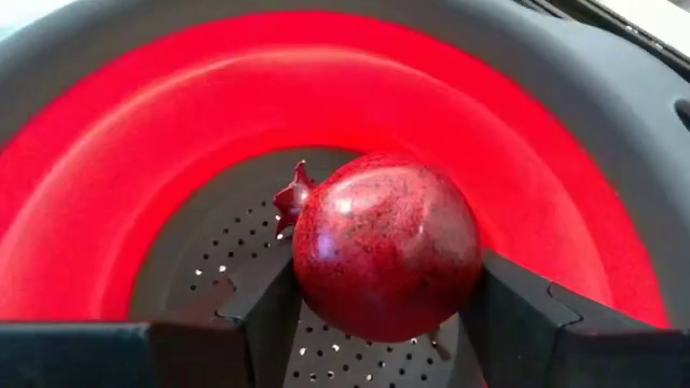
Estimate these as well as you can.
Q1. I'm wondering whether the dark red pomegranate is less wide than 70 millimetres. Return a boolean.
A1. True

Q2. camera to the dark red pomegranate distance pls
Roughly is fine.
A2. 69 millimetres from the camera.

